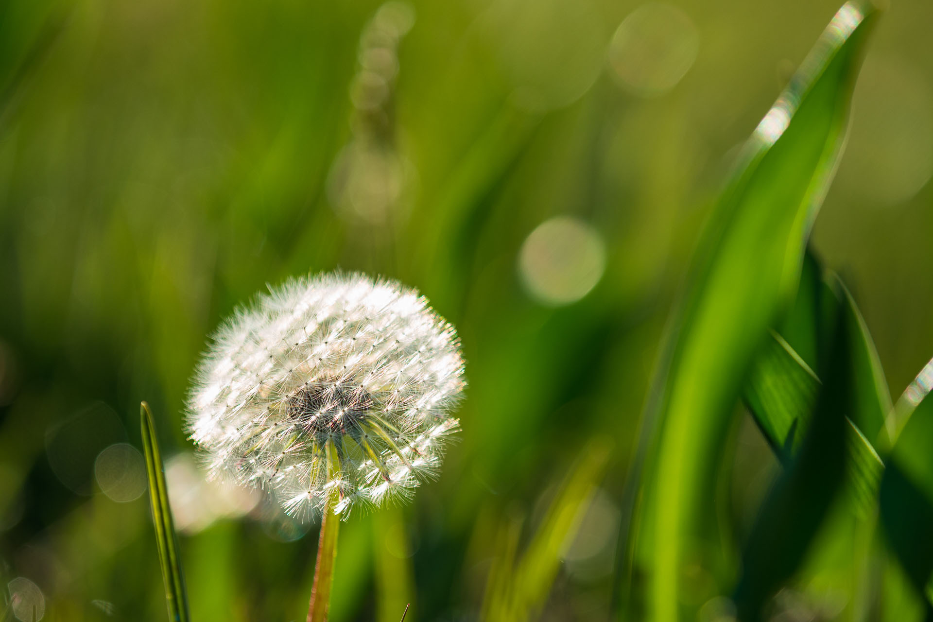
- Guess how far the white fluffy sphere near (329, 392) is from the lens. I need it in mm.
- 177 mm
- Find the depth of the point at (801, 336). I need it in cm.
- 20.0 cm
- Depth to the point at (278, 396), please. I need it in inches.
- 7.1 in
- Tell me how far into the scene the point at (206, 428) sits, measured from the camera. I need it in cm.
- 17.7 cm
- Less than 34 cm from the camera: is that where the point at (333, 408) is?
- yes
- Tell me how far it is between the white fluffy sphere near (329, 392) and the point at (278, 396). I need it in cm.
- 0.9 cm
